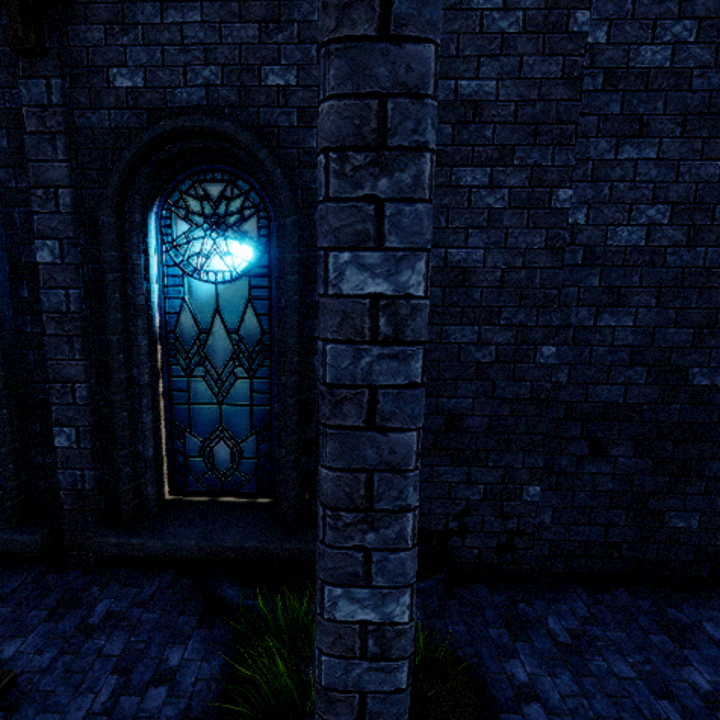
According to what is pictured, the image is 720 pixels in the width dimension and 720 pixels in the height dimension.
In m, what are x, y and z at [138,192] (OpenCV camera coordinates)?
(-2.16, -1.62, 4.52)

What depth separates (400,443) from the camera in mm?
2216

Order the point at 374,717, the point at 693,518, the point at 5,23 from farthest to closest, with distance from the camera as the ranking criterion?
1. the point at 693,518
2. the point at 5,23
3. the point at 374,717

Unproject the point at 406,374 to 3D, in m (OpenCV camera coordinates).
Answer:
(0.19, 0.06, 2.16)

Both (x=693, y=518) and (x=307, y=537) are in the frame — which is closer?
(x=307, y=537)

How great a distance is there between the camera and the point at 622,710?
13.2 ft

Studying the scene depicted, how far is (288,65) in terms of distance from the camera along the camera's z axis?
444 centimetres

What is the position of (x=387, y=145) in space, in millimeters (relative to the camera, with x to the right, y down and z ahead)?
(102, -861, 1976)

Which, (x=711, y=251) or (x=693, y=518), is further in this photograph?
(x=693, y=518)

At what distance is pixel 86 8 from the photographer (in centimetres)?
424

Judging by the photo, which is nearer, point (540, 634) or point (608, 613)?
point (540, 634)

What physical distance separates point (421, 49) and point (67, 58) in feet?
13.6

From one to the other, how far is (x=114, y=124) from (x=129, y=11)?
99cm

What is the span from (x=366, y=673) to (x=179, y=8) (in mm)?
5399

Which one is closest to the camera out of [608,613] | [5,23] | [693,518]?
[5,23]

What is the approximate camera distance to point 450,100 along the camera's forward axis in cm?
458

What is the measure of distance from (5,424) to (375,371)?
4.54 m

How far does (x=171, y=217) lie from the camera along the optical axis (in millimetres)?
4988

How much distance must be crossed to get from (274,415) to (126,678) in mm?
2758

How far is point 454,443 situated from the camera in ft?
17.1

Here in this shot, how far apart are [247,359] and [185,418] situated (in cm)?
102

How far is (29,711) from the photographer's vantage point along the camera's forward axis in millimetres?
3499

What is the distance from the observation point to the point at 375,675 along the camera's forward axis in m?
2.43
